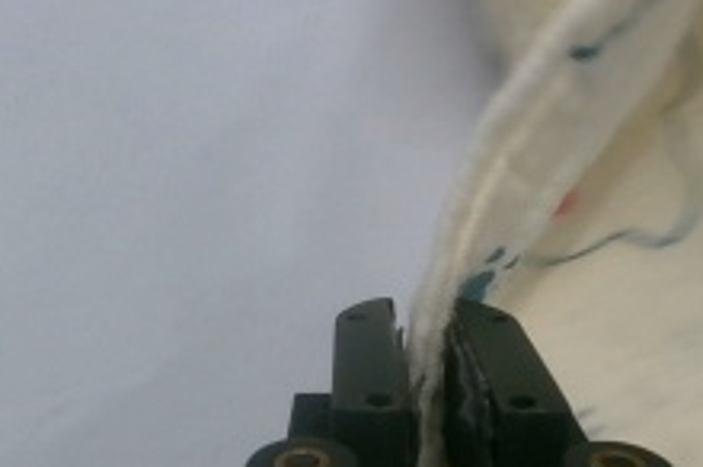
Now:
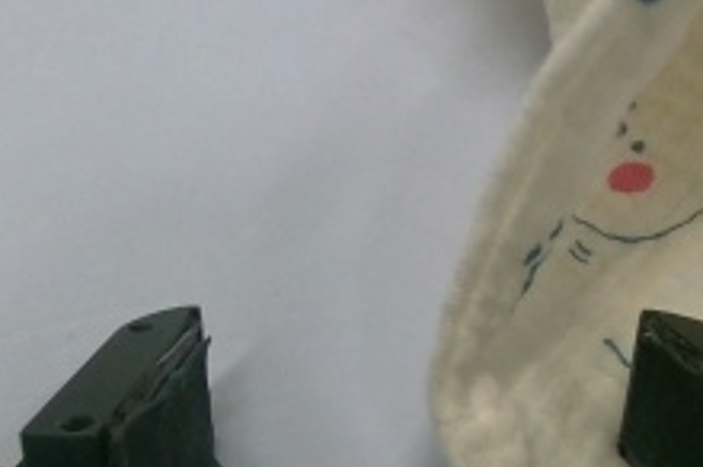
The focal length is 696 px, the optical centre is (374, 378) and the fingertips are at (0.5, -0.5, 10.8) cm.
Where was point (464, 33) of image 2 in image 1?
[433, 83]
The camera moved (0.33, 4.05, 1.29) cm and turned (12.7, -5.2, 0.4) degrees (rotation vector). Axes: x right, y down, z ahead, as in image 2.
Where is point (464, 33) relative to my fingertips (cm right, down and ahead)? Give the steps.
Same point in image 1: (433, 83)
Lens distortion: small
With the camera's turn undone = (433, 83) rotated by (-12.7, 5.2, -0.4) degrees = (490, 249)
Disparity in y = 249 - 33 = 216 px
Pixels from centre = 249 - 378 = -129 px
Depth = (focal length * move down - pixels from centre * move ahead) / disparity = (696 * 4.05 - (-129) * 1.29) / 216 = (2818.8 - (-166.41)) / 216 = 2985.21 / 216 = 13.8 cm
Right of the camera = (x - centre x) * depth / focal length = (464 - 374) * 13.8 / 696 = 1.8 cm
Down from the camera = (y - centre y) * depth / focal length = (33 - 378) * 13.8 / 696 = -6.8 cm
Offset = (right, down, depth) - fingertips = (1.8, -6.8, 13.8) - (0.5, -0.5, 10.8) = (1.3, -6.3, 3.0) cm
Between the fingers? no
